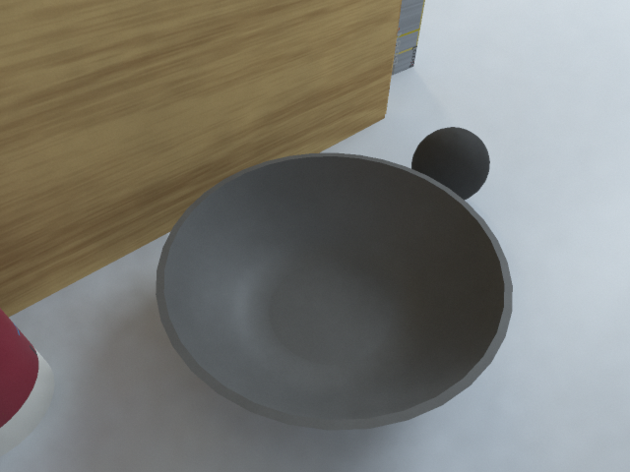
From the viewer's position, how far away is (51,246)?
0.201 metres

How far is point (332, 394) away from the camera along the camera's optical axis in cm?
17.2

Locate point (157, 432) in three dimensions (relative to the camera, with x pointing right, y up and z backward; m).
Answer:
(-0.060, -0.075, -0.171)

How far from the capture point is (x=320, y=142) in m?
0.292

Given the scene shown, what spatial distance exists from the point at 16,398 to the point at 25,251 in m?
0.065

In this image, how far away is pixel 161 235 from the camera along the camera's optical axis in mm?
243

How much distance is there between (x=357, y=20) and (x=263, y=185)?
0.378ft

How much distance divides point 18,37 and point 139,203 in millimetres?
88

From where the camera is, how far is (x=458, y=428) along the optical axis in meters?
0.173

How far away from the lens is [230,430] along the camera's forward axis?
17.1 cm

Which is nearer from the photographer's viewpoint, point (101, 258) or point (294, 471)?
point (294, 471)

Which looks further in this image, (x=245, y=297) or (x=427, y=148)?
(x=427, y=148)

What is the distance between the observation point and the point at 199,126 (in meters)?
0.220

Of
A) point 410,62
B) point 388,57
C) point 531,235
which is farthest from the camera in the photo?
point 410,62

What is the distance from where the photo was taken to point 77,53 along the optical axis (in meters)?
0.165

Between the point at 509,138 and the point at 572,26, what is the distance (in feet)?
0.786

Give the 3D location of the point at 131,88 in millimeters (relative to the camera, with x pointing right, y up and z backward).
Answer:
(-77, 62, -186)

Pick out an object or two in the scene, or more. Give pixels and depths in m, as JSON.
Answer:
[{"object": "ball", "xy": [454, 160], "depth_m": 0.233}]
